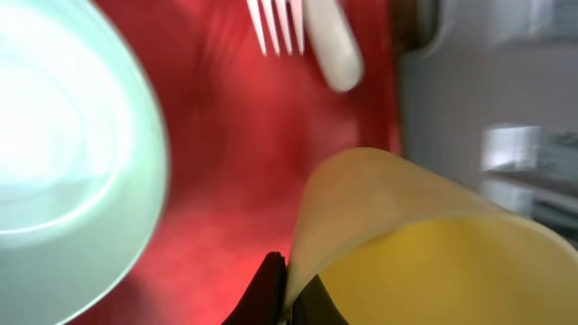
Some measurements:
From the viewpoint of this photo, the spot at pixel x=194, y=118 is 13.1 cm away.
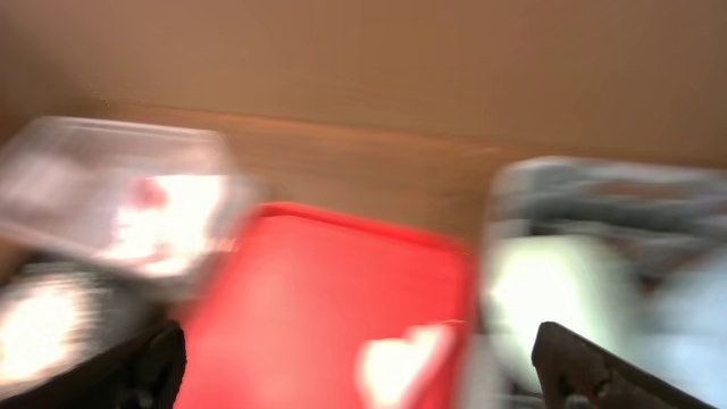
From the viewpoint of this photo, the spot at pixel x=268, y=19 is 43.9 cm away.
